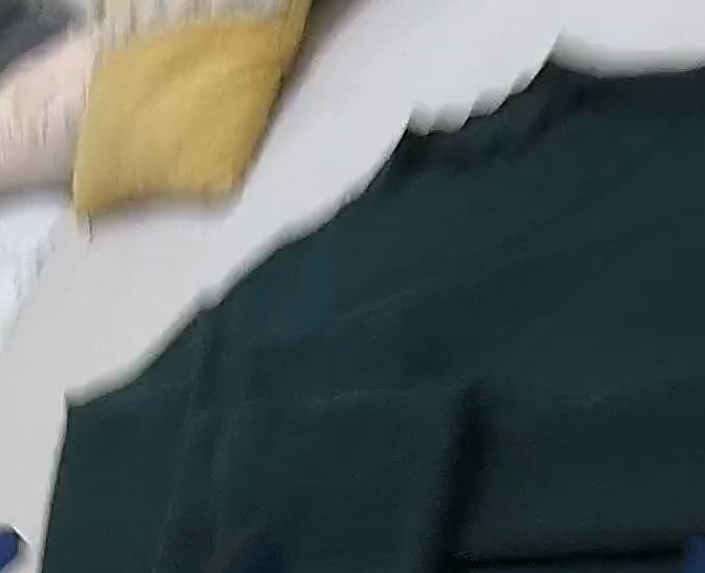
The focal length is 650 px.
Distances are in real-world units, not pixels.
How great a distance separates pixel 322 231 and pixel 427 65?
0.524 ft

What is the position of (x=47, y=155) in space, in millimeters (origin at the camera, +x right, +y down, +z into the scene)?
(-577, -258, 1111)

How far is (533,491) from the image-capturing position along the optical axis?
17.8 centimetres

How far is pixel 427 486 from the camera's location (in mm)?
203

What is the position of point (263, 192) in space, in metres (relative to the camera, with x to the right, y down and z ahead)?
(-0.071, -0.074, 0.505)

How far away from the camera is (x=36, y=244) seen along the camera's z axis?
1.124 meters

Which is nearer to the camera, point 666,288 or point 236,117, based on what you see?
point 666,288

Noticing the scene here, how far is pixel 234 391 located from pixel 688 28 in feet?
0.989

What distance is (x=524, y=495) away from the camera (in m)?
0.179

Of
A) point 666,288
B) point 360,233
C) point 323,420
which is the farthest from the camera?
point 360,233

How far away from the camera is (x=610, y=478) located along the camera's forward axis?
16.4 cm

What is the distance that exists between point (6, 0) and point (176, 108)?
162.9 cm

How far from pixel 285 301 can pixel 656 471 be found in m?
0.234

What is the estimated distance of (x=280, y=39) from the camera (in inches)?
22.41

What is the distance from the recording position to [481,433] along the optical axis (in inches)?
8.09

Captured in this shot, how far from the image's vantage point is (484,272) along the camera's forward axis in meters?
0.258

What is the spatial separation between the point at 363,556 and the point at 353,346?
0.336 feet

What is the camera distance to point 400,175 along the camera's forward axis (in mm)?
358

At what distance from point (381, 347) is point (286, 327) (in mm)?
79

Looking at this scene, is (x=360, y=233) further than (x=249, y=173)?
No

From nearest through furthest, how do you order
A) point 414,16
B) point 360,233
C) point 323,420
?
point 323,420, point 360,233, point 414,16

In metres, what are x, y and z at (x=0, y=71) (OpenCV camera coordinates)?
(-1.068, -0.663, 1.662)

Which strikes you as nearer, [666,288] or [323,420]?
[666,288]
